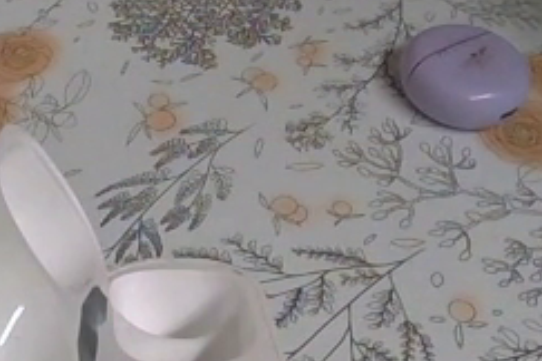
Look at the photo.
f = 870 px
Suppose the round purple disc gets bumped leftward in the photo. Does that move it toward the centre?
Yes.

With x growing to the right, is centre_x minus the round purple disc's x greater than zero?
No.

